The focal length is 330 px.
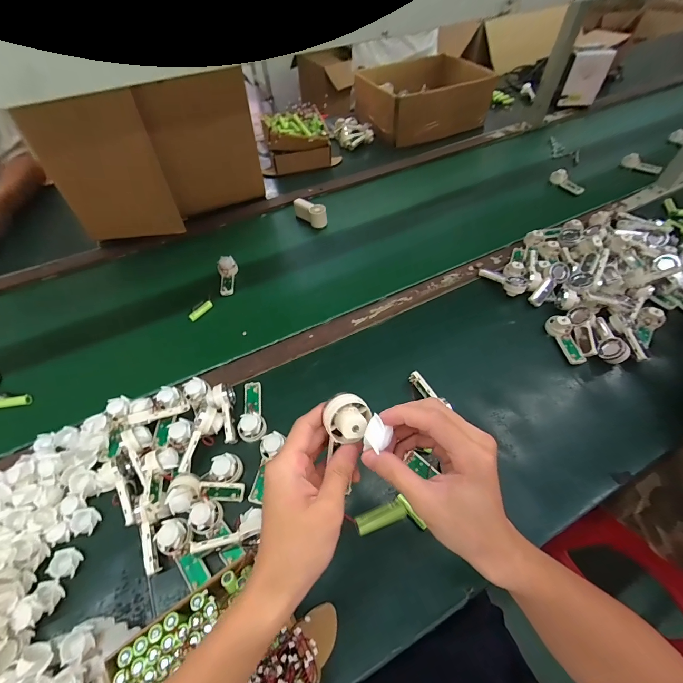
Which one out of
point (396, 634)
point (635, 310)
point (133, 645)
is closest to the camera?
point (133, 645)

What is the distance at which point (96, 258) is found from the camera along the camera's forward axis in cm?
71.9

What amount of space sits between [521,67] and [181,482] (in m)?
1.729

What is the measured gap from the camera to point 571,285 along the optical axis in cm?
60.7

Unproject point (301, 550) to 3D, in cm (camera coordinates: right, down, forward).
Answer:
(-2.7, 14.0, 22.2)

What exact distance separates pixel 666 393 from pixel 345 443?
529 millimetres

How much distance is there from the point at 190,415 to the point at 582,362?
629 mm

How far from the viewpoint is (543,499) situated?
1.443ft

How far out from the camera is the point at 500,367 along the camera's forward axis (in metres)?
0.566

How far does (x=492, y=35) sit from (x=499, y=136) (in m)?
0.573

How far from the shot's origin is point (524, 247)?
70.8cm

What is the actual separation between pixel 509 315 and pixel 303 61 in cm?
255.5

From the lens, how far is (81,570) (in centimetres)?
40.5

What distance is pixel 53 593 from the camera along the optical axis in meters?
0.383

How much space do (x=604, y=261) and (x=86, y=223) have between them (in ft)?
3.388

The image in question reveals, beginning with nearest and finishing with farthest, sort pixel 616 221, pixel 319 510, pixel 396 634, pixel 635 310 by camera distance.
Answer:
pixel 319 510 < pixel 396 634 < pixel 635 310 < pixel 616 221

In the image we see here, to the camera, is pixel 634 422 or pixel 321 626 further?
pixel 634 422

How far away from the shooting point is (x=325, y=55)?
7.037 ft

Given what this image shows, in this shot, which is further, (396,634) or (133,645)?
(396,634)

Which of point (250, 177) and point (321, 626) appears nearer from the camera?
point (321, 626)

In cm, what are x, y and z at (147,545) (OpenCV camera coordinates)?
(-23.4, 24.5, 40.1)

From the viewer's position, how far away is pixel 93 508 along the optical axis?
43.8cm

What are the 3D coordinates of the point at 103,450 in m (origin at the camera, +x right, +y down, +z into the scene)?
(-0.337, 0.155, 0.472)
